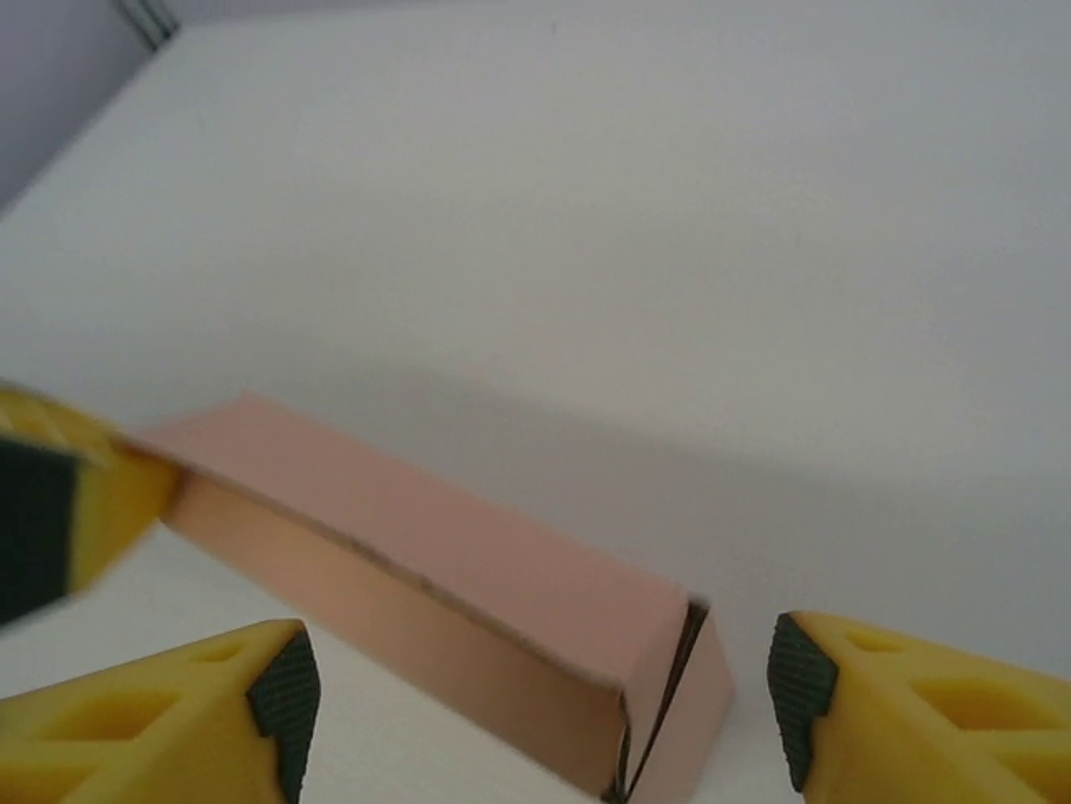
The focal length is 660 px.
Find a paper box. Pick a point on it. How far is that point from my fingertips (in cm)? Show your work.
Where the fingertips would meet: at (546, 649), depth ≈ 9.4 cm
Paper box: at (586, 660), depth ≈ 12.4 cm
Forward = object depth - fingertip depth = 12.4 - 9.4 = 3.0 cm
Right of the fingertips ≈ 0.8 cm
Down from the fingertips ≈ 1.4 cm
Total distance = √(forward² + right² + down²) = √(3.0² + 0.8² + 1.4²) = 3.4 cm
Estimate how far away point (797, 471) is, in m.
0.243
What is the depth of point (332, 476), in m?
0.165
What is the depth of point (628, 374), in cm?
28.7
